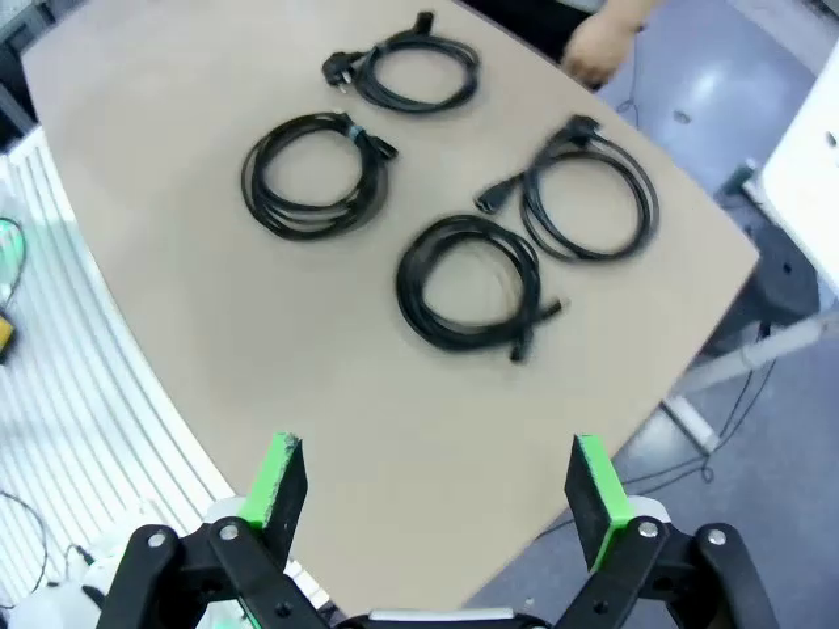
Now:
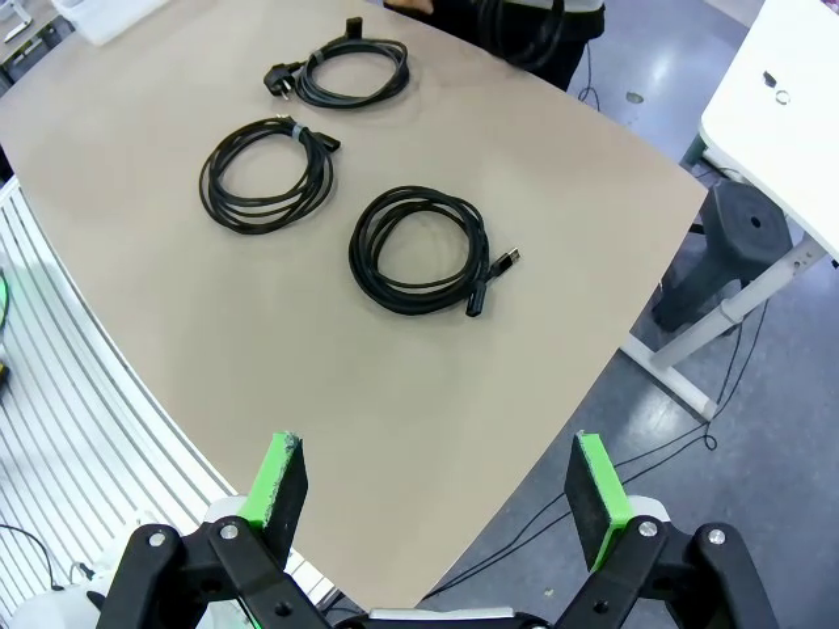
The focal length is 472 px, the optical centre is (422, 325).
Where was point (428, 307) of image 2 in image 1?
[471, 345]
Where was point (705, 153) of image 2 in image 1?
[745, 185]
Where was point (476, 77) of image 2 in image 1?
[545, 98]
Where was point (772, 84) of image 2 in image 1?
[832, 145]
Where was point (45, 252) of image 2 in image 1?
[67, 212]
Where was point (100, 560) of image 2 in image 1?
[98, 542]
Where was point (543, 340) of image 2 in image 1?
[581, 394]
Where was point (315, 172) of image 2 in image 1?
[368, 182]
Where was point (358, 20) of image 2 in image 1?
[429, 15]
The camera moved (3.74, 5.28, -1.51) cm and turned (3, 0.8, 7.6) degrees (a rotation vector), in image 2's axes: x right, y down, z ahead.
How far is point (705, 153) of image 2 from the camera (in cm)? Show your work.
Match in image 1: (745, 185)
Lens distortion: too large to triangulate
Depth ≈ 156.2 cm
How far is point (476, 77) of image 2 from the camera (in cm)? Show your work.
Match in image 1: (545, 98)
Lens distortion: too large to triangulate
Depth ≈ 55.5 cm
